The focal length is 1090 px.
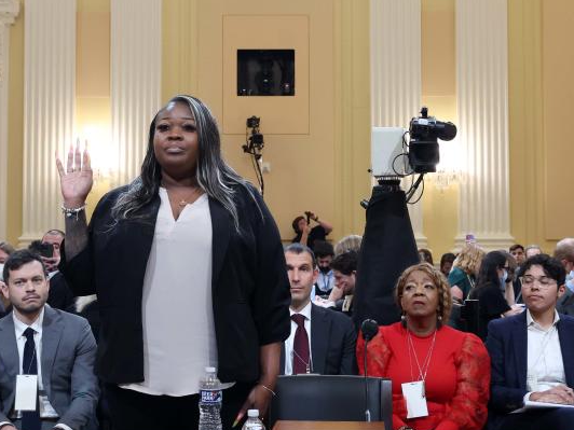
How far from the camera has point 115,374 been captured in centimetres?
323

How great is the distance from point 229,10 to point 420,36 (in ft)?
7.75

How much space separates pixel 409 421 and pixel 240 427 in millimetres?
1788

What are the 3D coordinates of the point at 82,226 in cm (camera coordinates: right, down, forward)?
(-63, 4, 337)

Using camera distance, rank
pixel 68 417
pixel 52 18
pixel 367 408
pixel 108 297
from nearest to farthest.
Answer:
pixel 108 297, pixel 367 408, pixel 68 417, pixel 52 18

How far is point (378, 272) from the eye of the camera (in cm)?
577

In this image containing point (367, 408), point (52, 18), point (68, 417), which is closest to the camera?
point (367, 408)

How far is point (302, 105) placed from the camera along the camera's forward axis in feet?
44.1

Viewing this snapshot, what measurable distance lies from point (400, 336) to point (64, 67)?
8.98m

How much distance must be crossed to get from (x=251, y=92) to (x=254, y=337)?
33.8 ft

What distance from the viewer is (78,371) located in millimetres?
5004

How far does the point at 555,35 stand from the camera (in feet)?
44.1

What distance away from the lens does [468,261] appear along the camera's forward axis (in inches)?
339

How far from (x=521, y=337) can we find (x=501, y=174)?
26.6ft

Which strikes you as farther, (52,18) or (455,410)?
(52,18)

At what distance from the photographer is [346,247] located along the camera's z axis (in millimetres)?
7659

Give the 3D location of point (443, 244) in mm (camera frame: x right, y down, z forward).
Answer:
(1893, 349, 13327)

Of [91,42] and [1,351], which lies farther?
[91,42]

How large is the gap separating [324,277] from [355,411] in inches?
212

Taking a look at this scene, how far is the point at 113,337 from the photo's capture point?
10.7 feet

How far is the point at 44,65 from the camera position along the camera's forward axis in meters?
13.1

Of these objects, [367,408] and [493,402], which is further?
[493,402]

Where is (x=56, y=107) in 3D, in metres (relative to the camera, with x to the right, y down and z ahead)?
(-2.79, -1.31, 13.13)
